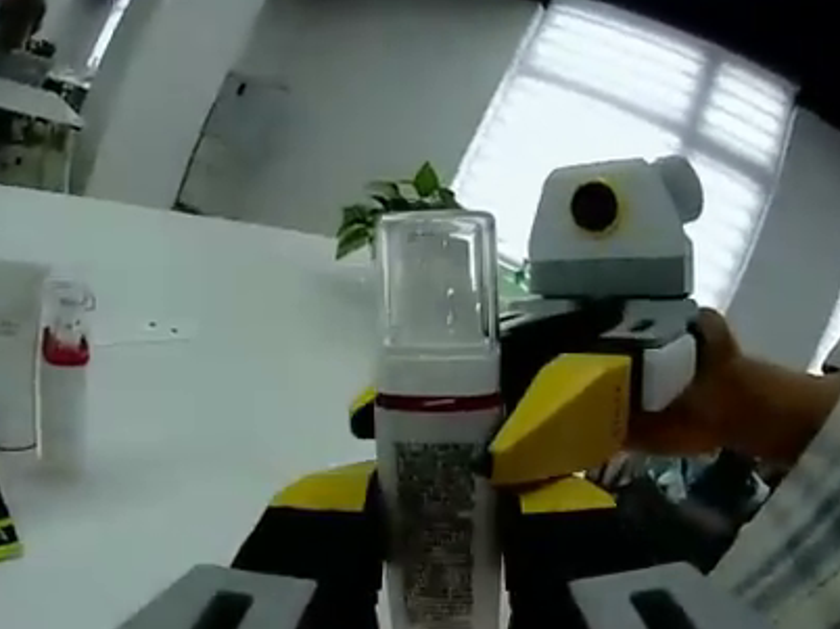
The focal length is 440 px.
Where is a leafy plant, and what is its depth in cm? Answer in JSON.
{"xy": [423, 193], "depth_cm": 114.9}
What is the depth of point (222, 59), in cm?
240.1
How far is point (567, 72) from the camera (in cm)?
245.0
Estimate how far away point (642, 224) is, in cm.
17.4
